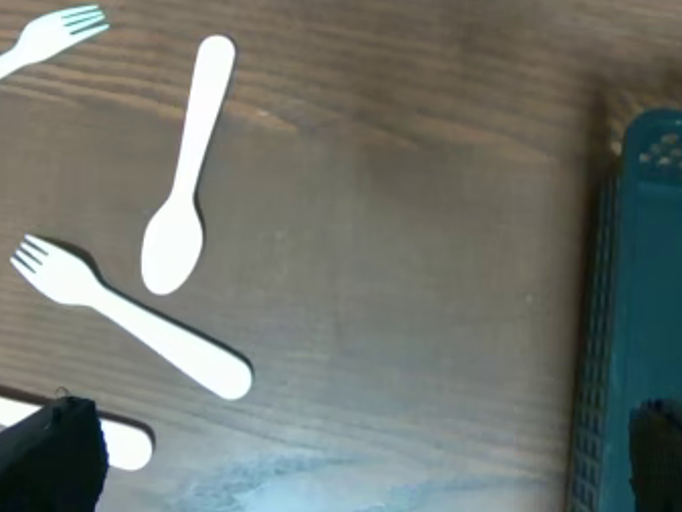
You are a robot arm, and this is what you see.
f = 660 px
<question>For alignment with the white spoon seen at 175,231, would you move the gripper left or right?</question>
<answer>left</answer>
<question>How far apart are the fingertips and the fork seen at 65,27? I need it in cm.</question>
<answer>39.3 centimeters</answer>
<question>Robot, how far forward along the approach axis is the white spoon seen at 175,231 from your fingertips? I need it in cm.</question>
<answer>27.1 centimeters</answer>
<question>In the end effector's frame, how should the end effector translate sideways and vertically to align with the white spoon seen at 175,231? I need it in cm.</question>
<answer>left: 10.7 centimeters, then down: 11.5 centimeters</answer>
